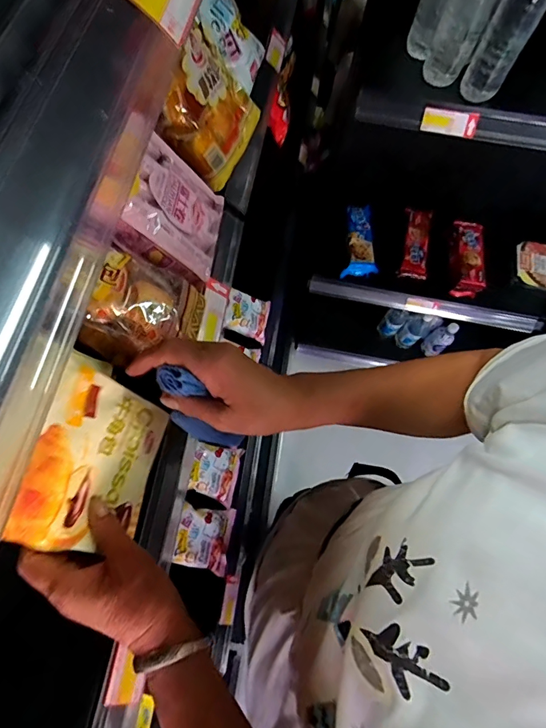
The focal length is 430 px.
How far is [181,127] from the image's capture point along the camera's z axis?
1.694 feet

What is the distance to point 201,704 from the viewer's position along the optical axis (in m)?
0.32

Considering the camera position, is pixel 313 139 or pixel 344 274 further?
pixel 313 139

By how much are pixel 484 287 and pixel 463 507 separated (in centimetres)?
113.9

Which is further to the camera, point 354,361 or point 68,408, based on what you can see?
point 354,361

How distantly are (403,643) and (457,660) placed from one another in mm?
35

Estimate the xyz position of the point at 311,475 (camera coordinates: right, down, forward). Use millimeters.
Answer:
(100, 305, 1232)

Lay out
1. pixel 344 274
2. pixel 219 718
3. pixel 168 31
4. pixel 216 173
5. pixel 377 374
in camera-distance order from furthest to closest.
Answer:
pixel 344 274 > pixel 216 173 > pixel 377 374 > pixel 219 718 > pixel 168 31

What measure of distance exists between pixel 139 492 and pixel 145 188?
1.052 feet

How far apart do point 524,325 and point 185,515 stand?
3.565ft

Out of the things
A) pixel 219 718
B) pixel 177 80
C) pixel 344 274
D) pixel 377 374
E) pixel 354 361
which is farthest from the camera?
pixel 354 361

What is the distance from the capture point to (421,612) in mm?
254

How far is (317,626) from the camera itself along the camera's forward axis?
1.219ft

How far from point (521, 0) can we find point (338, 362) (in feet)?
3.65

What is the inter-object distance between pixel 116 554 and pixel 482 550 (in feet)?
0.87

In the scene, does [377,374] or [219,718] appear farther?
[377,374]

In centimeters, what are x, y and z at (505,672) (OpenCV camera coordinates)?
(9.9, 13.2, 20.6)

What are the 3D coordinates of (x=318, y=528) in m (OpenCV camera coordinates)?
(0.047, 0.177, 0.488)

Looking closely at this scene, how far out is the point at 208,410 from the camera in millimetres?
374

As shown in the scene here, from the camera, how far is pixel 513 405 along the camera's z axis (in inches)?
10.29

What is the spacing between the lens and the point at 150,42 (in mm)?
153

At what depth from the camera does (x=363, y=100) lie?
2.511 feet

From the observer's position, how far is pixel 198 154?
546mm
